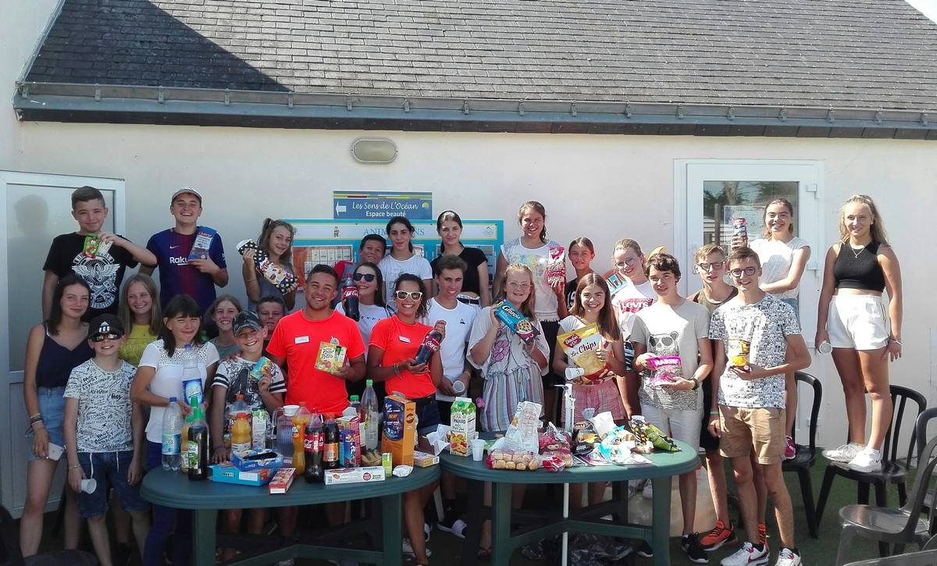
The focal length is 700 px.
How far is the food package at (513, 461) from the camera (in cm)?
365.0
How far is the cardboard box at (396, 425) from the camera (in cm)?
363.0
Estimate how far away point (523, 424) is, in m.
3.783
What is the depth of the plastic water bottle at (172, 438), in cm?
362.5
